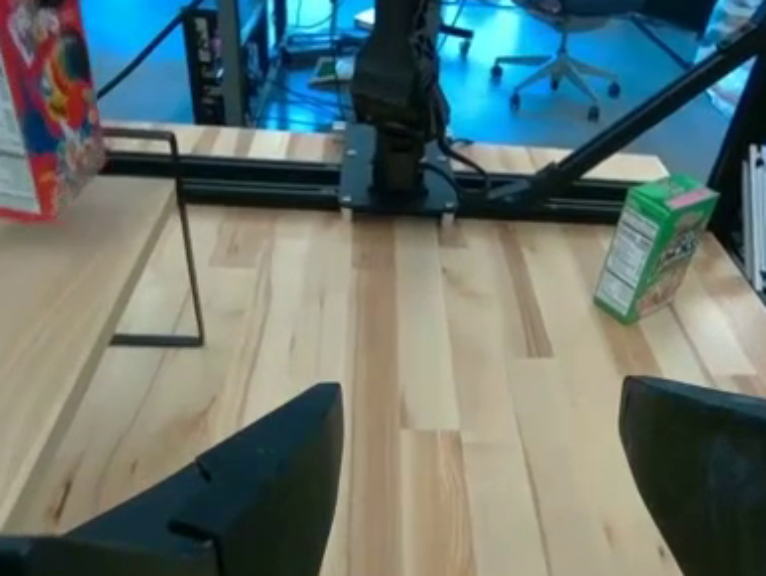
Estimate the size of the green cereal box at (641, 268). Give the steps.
Actual size ≈ 13.6 cm
Edge pixels: (619, 320), (681, 178)
Apparent size = √((681 - 619)² + (320 - 178)²) = 155 px
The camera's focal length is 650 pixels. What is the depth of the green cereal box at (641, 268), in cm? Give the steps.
Distance = focal length × actual size / apparent size = 650 × 13.6 / 155 = 57.0 cm
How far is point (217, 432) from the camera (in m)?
0.45
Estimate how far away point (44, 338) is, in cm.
30.0
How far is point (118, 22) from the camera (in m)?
3.64
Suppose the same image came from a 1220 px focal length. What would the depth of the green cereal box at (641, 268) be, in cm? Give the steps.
Distance = focal length × actual size / apparent size = 1220 × 13.6 / 155 = 107.0 cm
